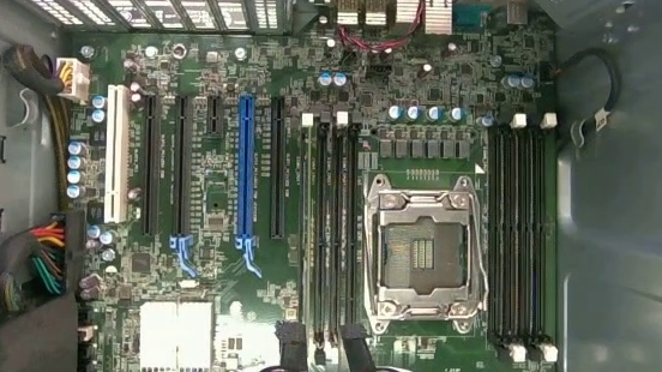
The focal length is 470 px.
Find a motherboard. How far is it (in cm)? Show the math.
Location: (264, 180)
Edge pixels: (88, 215), (554, 211)
Apparent size = √((554 - 88)² + (215 - 211)²) = 466 px
Real size ≈ 31.0 cm
Depth = focal length × real size / apparent size = 470 × 31.0 / 466 = 31.3 cm
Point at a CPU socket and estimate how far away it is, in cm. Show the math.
Location: (423, 264)
Edge pixels: (425, 191), (425, 318)
Apparent size = 318 - 191 = 127 px
Real size ≈ 8.3 cm
Depth = focal length × real size / apparent size = 470 × 8.3 / 127 = 30.7 cm
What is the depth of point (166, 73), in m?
0.32
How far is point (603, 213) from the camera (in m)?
0.28
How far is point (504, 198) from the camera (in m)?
0.32
